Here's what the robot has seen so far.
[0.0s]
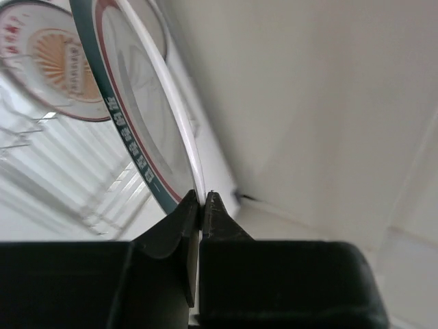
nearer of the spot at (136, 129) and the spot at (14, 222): the spot at (136, 129)
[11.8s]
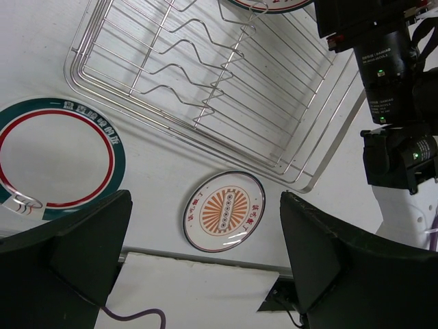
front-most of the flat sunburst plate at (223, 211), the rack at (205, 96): the rack
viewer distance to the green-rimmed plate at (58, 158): 0.374 m
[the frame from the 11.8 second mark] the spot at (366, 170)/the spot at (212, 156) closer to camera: the spot at (366, 170)
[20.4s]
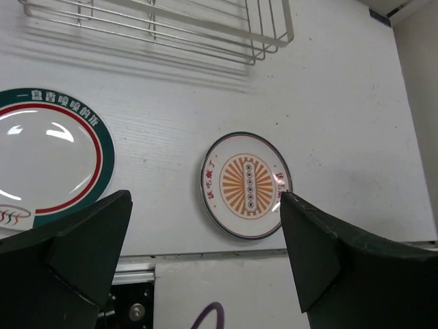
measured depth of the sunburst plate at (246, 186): 0.466 m
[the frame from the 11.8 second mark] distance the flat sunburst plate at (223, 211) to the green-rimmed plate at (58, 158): 0.308 m
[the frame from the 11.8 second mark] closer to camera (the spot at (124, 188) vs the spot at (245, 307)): the spot at (124, 188)
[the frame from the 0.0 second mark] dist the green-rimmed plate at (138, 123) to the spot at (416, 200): 0.733 m
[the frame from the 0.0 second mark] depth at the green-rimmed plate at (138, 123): 0.197 m
